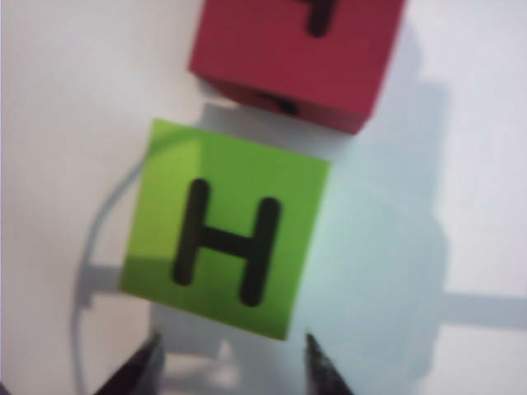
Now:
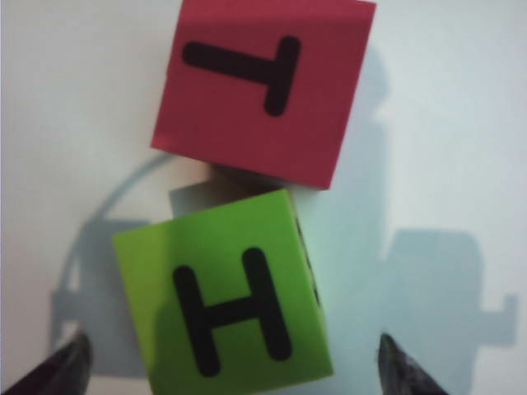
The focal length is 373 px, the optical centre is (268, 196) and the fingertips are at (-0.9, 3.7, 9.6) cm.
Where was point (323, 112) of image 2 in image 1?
[368, 35]
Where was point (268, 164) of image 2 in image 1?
[305, 89]
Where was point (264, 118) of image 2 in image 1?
[305, 39]
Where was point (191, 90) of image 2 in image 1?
[230, 9]
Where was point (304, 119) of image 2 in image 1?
[347, 42]
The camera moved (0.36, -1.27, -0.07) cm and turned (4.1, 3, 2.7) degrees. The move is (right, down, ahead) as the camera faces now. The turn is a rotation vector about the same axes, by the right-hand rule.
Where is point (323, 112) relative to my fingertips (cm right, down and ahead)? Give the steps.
Same point in image 1: (368, 35)
Lens distortion: small
With the camera's turn undone = (368, 35) rotated by (-4.1, -3, -2.7) degrees = (338, 64)
Disparity in y = 64 - 112 = -48 px
Pixels from centre = 64 - 196 = -132 px
Depth = (focal length * move down - pixels from centre * move ahead) / disparity = (373 * (-1.27) - (-132) * (-0.07)) / (-48) = (-473.71 - 9.24) / (-48) = -482.95 / (-48) = 10.1 cm
Right of the camera = (x - centre x) * depth / focal length = (323 - 268) * 10.1 / 373 = 1.5 cm
Down from the camera = (y - centre y) * depth / focal length = (112 - 196) * 10.1 / 373 = -2.3 cm
Offset = (right, down, depth) - fingertips = (1.5, -2.3, 10.1) - (-0.9, 3.7, 9.6) = (2.4, -6.0, 0.5) cm
Would the fingertips close on that exact spot? no
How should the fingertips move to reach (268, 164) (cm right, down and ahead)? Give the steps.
Same point in image 1: (305, 89)
Lens distortion: small
With the camera's turn undone = (305, 89) rotated by (-4.1, -3, -2.7) degrees = (281, 117)
Disparity in y = 117 - 164 = -47 px
Pixels from centre = 117 - 196 = -79 px
Depth = (focal length * move down - pixels from centre * move ahead) / disparity = (373 * (-1.27) - (-79) * (-0.07)) / (-47) = (-473.71 - 5.53) / (-47) = -479.24 / (-47) = 10.2 cm
Right of the camera = (x - centre x) * depth / focal length = (268 - 268) * 10.2 / 373 = 0.0 cm
Down from the camera = (y - centre y) * depth / focal length = (164 - 196) * 10.2 / 373 = -0.9 cm
Offset = (right, down, depth) - fingertips = (0.0, -0.9, 10.2) - (-0.9, 3.7, 9.6) = (0.9, -4.6, 0.6) cm
Would the fingertips close on that exact spot? no
